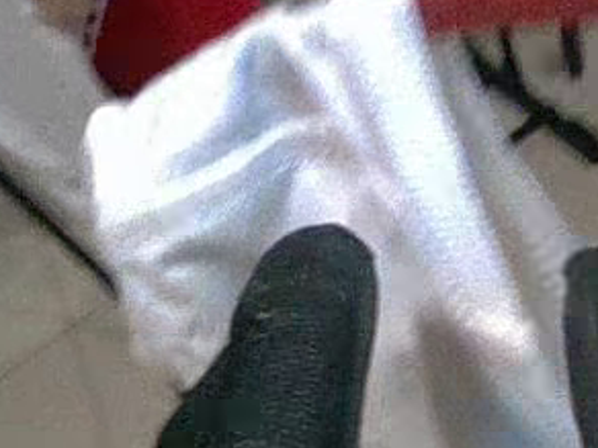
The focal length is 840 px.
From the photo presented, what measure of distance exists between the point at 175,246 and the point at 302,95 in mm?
34

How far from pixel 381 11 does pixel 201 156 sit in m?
0.040

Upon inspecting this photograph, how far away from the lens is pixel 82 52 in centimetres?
85.6

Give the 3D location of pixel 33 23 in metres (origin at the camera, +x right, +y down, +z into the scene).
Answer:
(-0.247, -0.189, 0.811)

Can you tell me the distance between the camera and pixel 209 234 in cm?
14.0

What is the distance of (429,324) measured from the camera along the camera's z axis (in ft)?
0.403

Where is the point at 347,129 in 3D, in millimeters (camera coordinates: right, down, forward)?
(7, -14, 126)

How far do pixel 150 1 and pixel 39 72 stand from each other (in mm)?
135

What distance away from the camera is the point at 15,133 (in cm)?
94.6

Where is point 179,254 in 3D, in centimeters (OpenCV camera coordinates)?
(-2.0, 0.5, 14.2)

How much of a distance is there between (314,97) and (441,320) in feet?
0.128

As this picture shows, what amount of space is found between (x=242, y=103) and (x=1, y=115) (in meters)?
0.856

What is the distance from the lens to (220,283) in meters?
0.143

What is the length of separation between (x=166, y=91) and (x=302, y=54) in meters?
0.029

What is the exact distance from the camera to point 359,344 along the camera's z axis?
0.078 metres

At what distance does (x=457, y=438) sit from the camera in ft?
0.402

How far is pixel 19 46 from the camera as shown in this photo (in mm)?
849

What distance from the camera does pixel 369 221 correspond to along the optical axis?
5.03 inches
